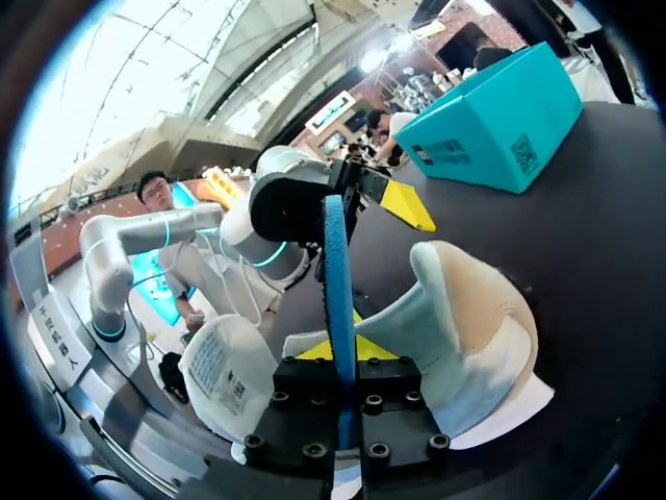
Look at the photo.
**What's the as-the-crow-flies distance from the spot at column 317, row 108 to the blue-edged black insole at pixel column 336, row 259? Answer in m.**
7.39 m

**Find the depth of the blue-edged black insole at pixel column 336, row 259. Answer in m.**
The camera is 0.07 m from the blue-edged black insole at pixel column 336, row 259.

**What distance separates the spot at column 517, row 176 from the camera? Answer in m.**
That's 0.19 m.

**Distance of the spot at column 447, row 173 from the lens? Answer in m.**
0.38 m, roughly.

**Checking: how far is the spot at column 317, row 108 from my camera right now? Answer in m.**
Estimated at 5.74 m.

